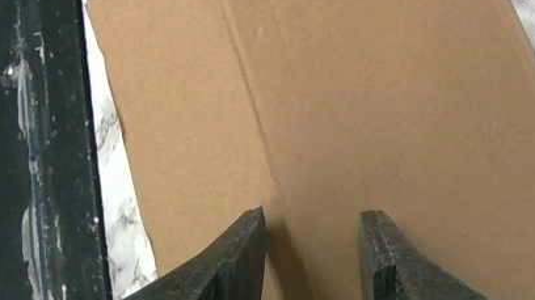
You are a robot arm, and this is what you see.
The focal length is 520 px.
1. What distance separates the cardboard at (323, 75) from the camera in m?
Roughly 0.165 metres.
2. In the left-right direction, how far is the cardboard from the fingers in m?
Probably 0.004 metres to the right.
